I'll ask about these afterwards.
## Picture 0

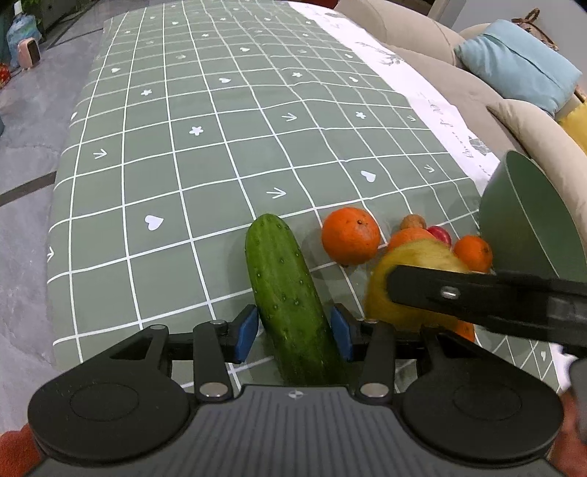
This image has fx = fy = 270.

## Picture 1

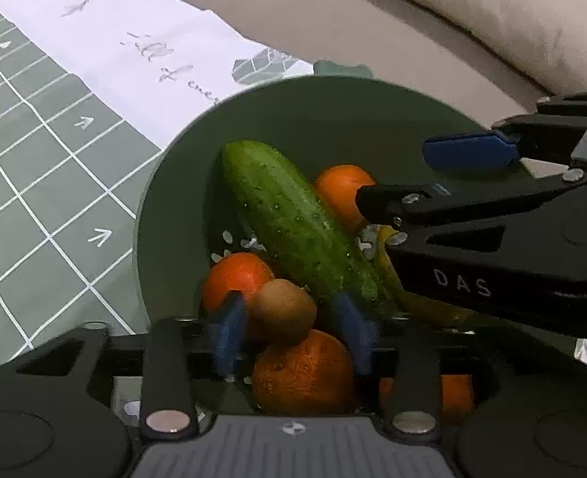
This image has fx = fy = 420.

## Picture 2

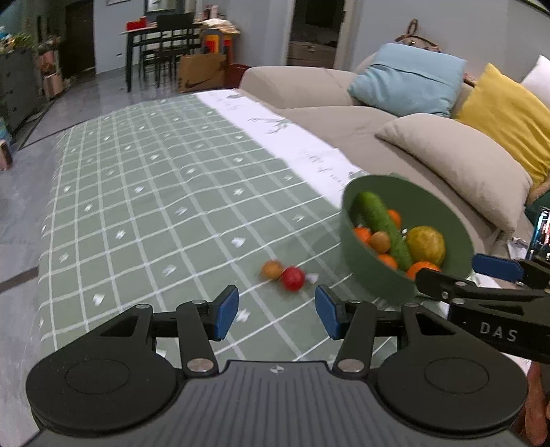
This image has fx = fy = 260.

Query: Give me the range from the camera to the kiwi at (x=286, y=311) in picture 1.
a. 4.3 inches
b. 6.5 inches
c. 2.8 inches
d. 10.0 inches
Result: b
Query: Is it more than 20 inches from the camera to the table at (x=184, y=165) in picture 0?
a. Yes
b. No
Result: b
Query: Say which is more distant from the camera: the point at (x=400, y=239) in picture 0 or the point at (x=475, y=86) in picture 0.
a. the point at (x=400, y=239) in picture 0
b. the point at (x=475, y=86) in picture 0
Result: b
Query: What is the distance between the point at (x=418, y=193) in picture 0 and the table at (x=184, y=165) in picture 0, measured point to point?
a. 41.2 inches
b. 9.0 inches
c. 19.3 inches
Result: b
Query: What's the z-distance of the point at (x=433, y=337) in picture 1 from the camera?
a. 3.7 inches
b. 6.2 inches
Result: a
